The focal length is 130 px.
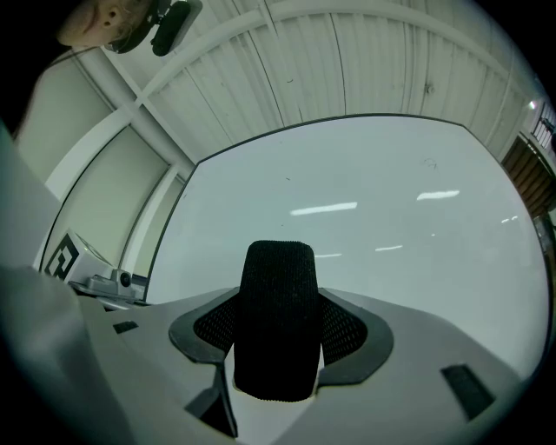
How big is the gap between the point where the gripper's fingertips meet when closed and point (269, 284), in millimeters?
18

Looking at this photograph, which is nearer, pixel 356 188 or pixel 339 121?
pixel 356 188

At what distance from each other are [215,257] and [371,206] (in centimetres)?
28.4

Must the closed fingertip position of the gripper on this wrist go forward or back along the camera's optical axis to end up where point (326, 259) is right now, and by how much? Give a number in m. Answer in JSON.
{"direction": "forward", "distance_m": 0.060}

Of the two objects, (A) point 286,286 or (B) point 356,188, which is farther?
(B) point 356,188

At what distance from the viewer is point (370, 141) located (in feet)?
0.814

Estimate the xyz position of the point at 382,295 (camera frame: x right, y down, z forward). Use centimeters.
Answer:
(12.4, 8.8, 12.0)

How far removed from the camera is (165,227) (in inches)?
13.88

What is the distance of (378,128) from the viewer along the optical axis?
26.5 cm

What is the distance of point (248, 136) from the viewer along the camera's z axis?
1369mm

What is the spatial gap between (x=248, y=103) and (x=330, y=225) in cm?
155.4

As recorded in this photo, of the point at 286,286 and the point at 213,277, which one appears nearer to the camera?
the point at 286,286

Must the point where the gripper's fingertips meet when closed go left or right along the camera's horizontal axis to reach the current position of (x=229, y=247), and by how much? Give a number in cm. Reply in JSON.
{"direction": "left", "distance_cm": 8.3}

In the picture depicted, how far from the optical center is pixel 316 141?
0.305 meters

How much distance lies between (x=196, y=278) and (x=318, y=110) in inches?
64.68

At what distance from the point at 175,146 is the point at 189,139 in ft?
0.764

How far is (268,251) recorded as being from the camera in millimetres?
100

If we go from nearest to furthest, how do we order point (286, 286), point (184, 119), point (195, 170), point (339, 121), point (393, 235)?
point (286, 286) < point (393, 235) < point (339, 121) < point (195, 170) < point (184, 119)

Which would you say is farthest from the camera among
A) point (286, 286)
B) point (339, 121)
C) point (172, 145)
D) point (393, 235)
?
point (172, 145)

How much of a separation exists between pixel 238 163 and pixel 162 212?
160.2cm

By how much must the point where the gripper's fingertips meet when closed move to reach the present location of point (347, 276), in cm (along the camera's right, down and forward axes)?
(9.2, 1.7, 4.0)

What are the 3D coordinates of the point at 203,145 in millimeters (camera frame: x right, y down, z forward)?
(-912, -917, 1338)

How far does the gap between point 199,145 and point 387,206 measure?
6.039ft

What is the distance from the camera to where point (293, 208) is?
22.5 cm

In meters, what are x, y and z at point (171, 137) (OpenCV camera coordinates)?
(-1.251, -0.973, 1.121)

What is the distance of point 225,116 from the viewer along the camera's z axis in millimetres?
1159

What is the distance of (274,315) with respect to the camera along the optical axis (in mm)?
78
